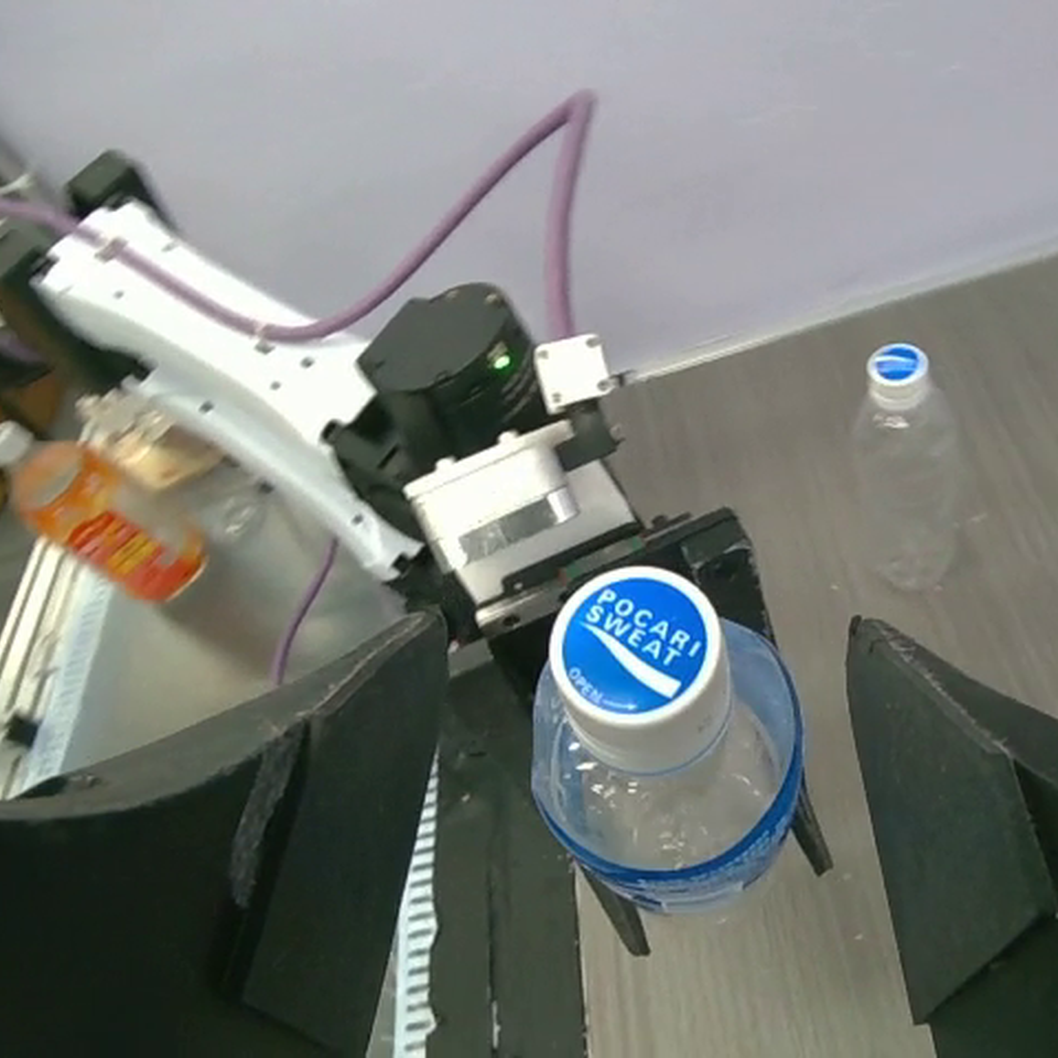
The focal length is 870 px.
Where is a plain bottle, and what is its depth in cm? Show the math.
Location: (907, 452)
Endpoints: (855, 476), (962, 458)
Apparent size = √((962 − 855)² + (476 − 458)²) = 109 px
Real size ≈ 6.3 cm
Distance = focal length × real size ÷ apparent size = 870 × 6.3 ÷ 109 = 50.3 cm
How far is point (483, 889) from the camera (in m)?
0.577
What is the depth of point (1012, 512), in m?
0.631
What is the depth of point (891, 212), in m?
0.785
